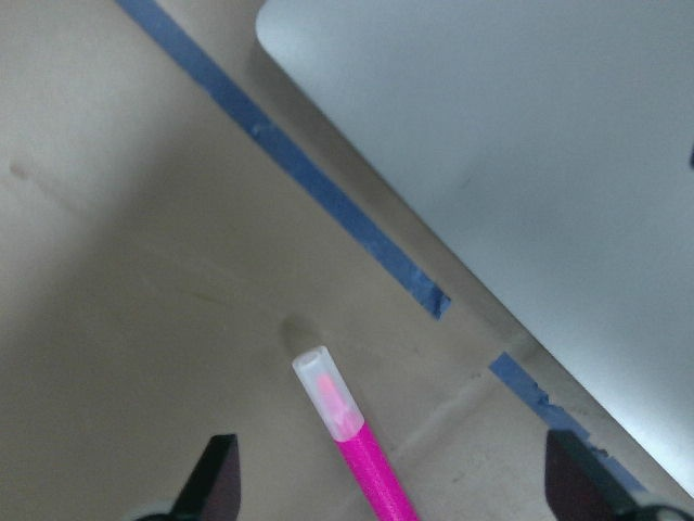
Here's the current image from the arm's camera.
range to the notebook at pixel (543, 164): 190 mm.
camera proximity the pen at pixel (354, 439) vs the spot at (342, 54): The spot at (342, 54).
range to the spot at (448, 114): 184 mm.
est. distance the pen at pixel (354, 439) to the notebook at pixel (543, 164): 131 mm.
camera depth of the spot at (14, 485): 211 mm.
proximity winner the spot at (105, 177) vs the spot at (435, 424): The spot at (105, 177).
